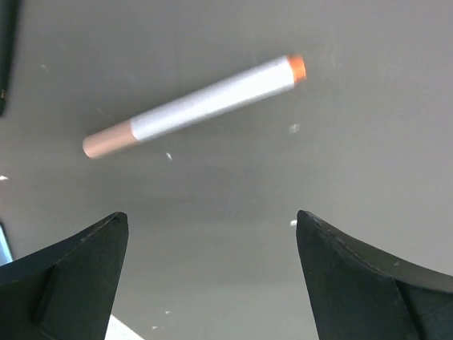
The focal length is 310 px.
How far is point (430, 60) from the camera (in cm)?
15.2
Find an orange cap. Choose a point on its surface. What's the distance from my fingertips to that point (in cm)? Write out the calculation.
Where the fingertips would meet: pixel (210, 219), depth ≈ 14.9 cm
Orange cap: pixel (296, 62), depth ≈ 15.1 cm
Ahead = object depth - fingertip depth = 15.1 - 14.9 = 0.2 cm
Right of the fingertips ≈ 4.2 cm
Down from the fingertips ≈ -7.6 cm
Straight-line distance = sqrt(ahead^2 + right^2 + down^2) = sqrt(0.2^2 + 4.2^2 + (-7.6)^2) = 8.7 cm
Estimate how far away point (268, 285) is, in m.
0.223
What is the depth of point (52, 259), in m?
0.090
